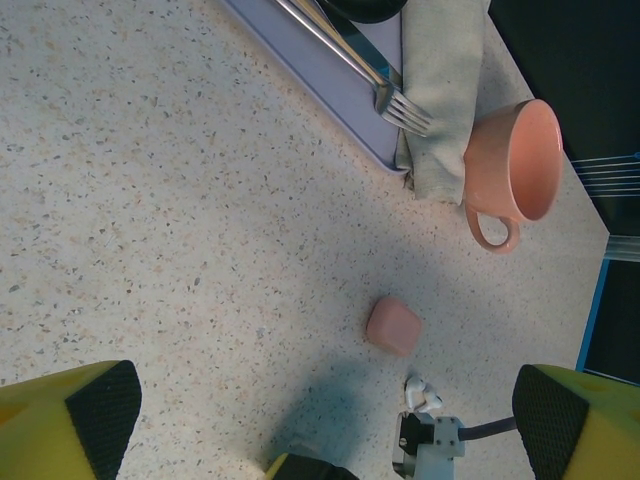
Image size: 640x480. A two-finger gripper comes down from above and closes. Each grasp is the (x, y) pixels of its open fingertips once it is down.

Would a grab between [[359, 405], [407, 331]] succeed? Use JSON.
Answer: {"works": false, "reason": "finger_hits_object"}

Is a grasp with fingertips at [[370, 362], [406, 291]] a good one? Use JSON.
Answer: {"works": true}

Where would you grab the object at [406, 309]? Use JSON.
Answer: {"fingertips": [[374, 358], [402, 293]]}

